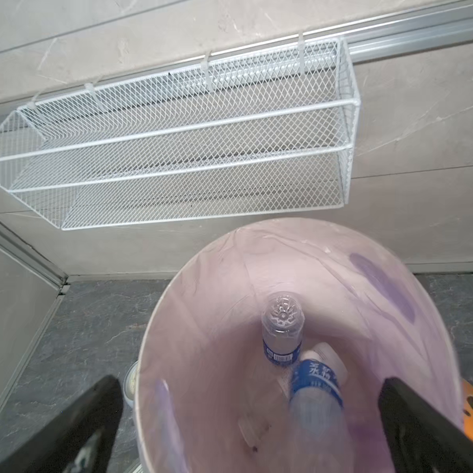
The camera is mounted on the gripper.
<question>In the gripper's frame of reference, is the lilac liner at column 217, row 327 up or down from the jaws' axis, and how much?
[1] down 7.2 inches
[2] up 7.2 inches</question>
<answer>1</answer>
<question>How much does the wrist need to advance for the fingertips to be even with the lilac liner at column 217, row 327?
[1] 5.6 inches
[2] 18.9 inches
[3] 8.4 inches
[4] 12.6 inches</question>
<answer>3</answer>
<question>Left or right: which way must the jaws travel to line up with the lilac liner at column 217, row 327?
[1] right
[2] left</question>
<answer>2</answer>
